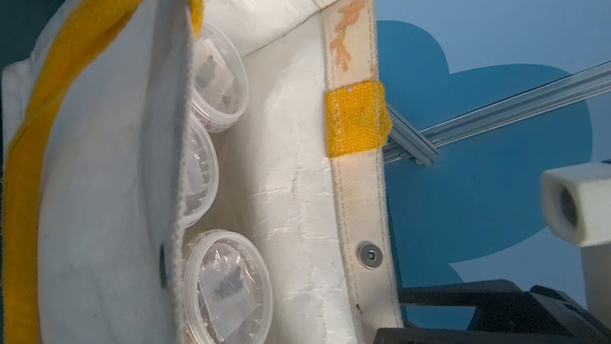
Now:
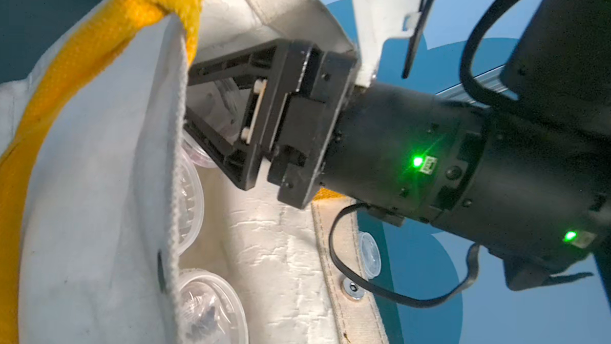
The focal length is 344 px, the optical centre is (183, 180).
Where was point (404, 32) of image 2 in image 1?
moved
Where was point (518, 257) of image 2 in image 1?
moved
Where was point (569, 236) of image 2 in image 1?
moved
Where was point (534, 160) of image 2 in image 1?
moved
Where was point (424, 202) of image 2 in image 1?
moved
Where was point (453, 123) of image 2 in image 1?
moved
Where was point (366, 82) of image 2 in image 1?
moved
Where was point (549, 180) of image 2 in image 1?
moved
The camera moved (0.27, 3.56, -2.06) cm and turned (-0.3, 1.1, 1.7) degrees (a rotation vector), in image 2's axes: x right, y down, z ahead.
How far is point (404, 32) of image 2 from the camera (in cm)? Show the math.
Same point in image 1: it moved, so can't triangulate
Estimated depth ≈ 15.3 cm
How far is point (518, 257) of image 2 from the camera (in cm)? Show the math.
Same point in image 1: it moved, so can't triangulate
Estimated depth ≈ 13.7 cm
